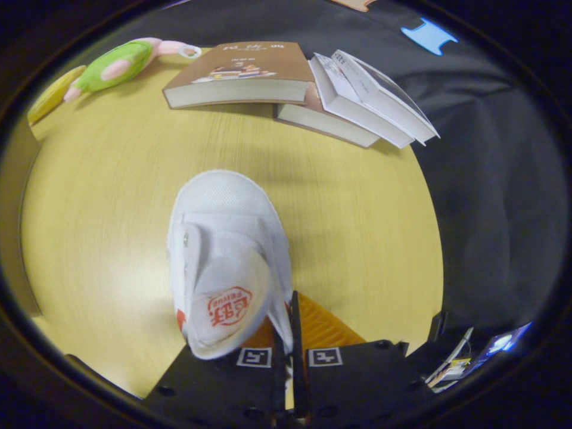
> Which is the more faraway one, the spot at pixel (x=379, y=267) or the spot at pixel (x=181, y=93)?
spot at pixel (x=379, y=267)
> Tell me which of the spot at pixel (x=305, y=258) and the spot at pixel (x=165, y=248) sits nearer to the lens.
spot at pixel (x=165, y=248)
> What's the length of the vector from the spot at pixel (x=389, y=239) to the spot at pixel (x=165, y=248)? Answer in inches. Digits only.
11.1
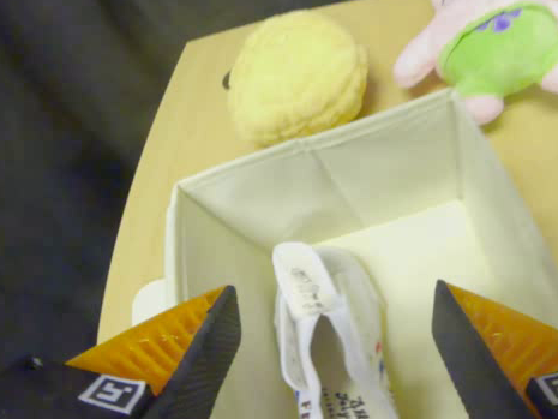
> Which is the more faraway one, the spot at pixel (x=425, y=171) or the spot at pixel (x=209, y=5)?
spot at pixel (x=209, y=5)
> Tell me which of the spot at pixel (x=409, y=79) and the spot at pixel (x=433, y=165) sits nearer to the lens.
spot at pixel (x=433, y=165)
> What's the length of the vector from the spot at pixel (x=433, y=165) to the spot at pixel (x=409, y=79)? Answer in inches. Digits only.
6.4
